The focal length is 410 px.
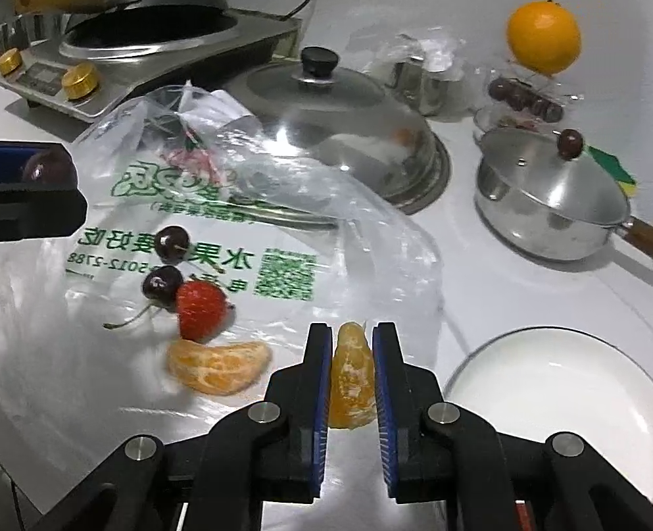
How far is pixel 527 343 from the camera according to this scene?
23.7 cm

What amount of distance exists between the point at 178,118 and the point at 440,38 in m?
0.353

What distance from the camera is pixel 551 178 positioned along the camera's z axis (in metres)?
0.328

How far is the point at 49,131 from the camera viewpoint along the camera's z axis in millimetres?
412

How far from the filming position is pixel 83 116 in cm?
32.6

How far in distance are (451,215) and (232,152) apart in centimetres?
21.3

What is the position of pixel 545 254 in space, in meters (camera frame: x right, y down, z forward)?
(0.197, -0.006, 0.328)

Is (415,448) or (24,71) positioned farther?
(24,71)

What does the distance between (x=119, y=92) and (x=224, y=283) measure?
9.06 inches

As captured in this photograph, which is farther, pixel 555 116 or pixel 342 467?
pixel 555 116

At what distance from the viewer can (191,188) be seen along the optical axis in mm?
331

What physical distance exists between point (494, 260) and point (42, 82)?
21.27 inches

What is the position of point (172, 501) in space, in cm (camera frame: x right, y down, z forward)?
(-3.2, 4.9, 6.8)

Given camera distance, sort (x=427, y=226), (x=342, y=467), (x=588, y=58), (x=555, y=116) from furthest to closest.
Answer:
(x=588, y=58)
(x=555, y=116)
(x=427, y=226)
(x=342, y=467)

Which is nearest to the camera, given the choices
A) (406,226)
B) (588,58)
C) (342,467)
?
(342,467)

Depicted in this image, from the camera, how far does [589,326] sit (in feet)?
0.952

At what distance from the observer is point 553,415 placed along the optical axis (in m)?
0.221

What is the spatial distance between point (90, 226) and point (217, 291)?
15.4 centimetres

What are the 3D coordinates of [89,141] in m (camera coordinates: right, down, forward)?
(-0.183, -0.090, 0.261)

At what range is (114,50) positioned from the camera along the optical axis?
1.266 ft

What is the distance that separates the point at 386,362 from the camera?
0.102 metres

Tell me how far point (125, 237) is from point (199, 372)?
153mm

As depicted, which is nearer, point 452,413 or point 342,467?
point 452,413
